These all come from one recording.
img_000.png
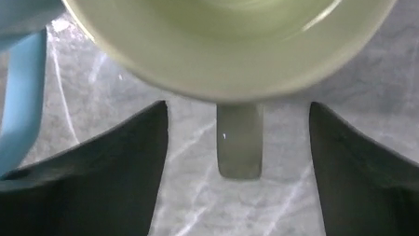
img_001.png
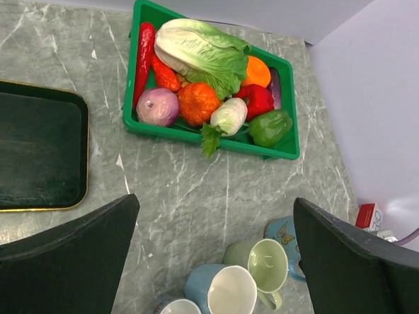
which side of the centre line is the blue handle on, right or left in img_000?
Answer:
left
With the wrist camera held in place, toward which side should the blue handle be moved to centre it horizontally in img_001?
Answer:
left
